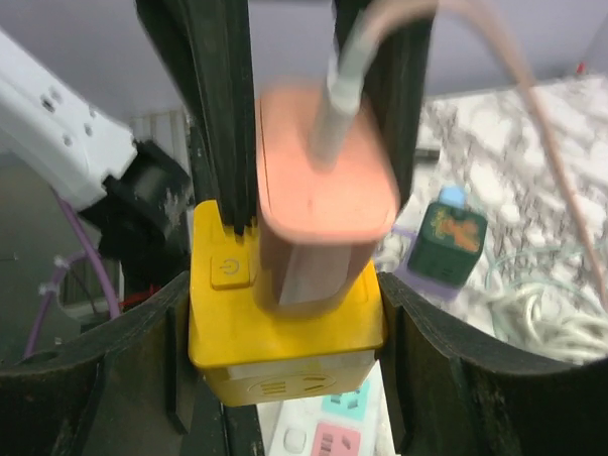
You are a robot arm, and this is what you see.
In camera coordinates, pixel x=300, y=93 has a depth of 9.1 cm.
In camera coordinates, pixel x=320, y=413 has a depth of 31.1 cm.
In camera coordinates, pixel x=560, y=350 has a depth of 32.1 cm.
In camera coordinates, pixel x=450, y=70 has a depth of 68.6 cm.
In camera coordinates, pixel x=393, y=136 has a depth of 8.4 cm.
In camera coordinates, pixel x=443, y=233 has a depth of 35.5 cm.
